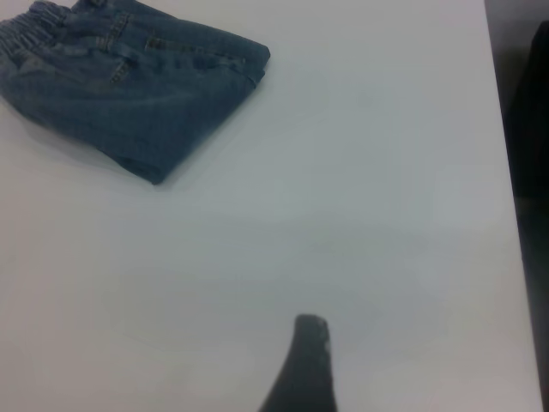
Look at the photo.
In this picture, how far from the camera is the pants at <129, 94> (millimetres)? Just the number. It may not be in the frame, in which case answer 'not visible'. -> 535
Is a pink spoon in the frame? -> nope
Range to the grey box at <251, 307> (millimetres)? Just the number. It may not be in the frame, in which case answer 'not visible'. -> not visible
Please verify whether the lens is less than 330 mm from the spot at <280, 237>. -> nope
